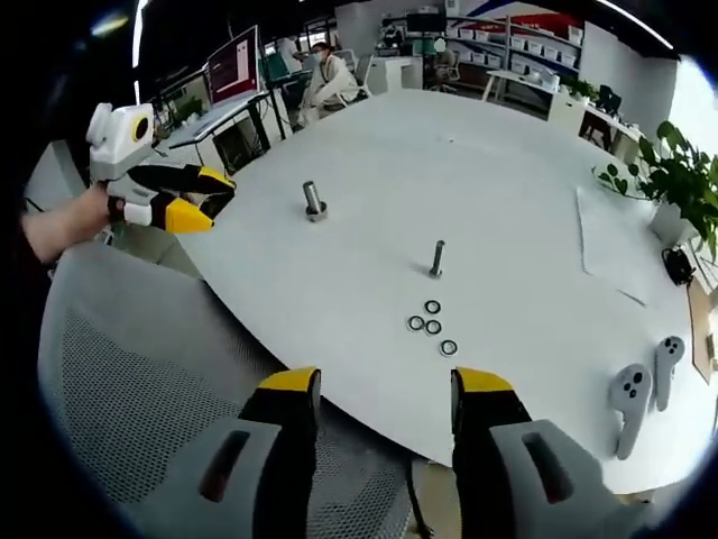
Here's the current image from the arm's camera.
the surface at (432, 329) camera range	25.4cm.
camera distance the surface at (533, 271) minus the surface at (450, 393)	7.3cm.
the surface at (263, 318) range from camera	28.0cm.
measured distance the surface at (263, 318) to the surface at (403, 409)	20.4cm.
point-to-point distance the surface at (432, 329)–the surface at (533, 271)	17.3cm.
